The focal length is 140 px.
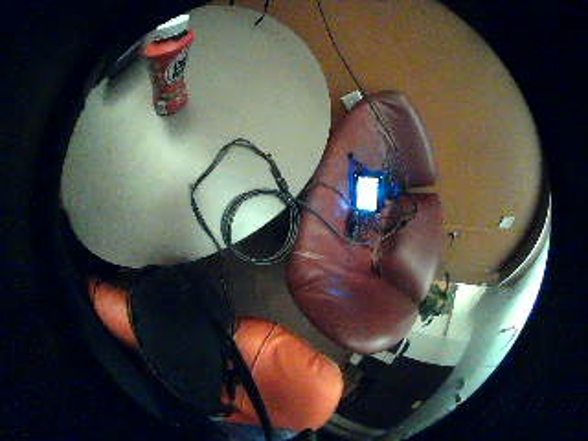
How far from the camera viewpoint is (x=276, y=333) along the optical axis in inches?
8.38

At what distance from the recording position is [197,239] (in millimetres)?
201

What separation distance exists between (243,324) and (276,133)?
1.341 feet

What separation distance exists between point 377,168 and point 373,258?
42.6 cm

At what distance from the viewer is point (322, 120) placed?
0.370 meters

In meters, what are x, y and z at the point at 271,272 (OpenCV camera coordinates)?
(-0.223, 0.493, 1.062)

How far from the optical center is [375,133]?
51.1 centimetres

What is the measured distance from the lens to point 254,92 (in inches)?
9.62

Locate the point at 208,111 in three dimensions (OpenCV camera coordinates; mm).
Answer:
(-173, -195, 196)

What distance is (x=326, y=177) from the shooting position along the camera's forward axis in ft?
1.199

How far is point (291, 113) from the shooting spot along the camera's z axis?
30.5 centimetres

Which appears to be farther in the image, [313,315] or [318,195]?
[318,195]

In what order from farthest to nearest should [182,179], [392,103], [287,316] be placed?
[287,316] → [392,103] → [182,179]

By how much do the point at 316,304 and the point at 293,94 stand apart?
49.3cm

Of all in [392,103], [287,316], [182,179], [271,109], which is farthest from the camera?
[287,316]

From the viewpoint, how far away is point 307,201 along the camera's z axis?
1.131 ft

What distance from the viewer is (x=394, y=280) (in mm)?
537

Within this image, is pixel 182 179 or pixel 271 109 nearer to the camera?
pixel 182 179

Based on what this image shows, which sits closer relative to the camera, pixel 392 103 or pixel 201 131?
pixel 201 131

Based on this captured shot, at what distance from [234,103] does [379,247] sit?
775mm

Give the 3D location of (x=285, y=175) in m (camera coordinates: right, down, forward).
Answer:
(-0.029, -0.083, 0.306)

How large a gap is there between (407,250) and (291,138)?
685mm

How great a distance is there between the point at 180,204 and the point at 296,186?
0.790 ft
